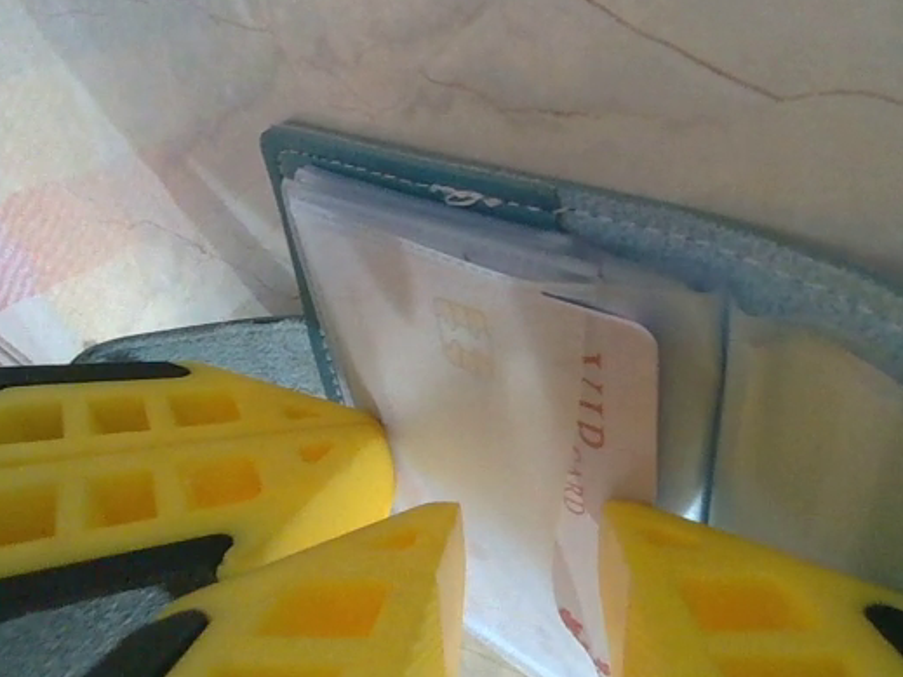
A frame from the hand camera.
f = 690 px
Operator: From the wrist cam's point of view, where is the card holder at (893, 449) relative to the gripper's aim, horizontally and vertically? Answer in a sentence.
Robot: Go 1.3 in right and 1.2 in up.
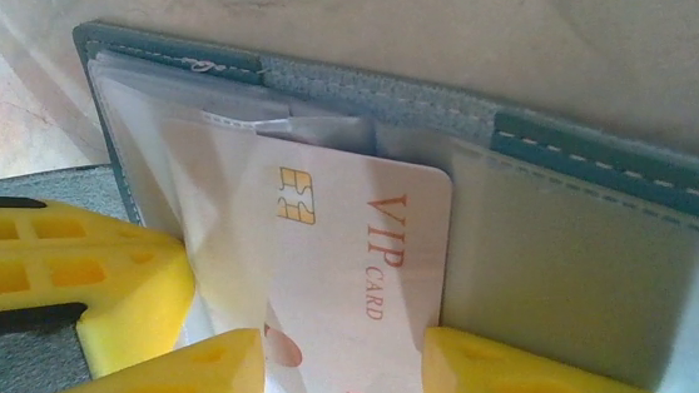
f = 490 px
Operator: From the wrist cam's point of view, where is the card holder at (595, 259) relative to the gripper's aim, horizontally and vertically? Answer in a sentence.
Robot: Go 1.4 in right and 1.2 in up.
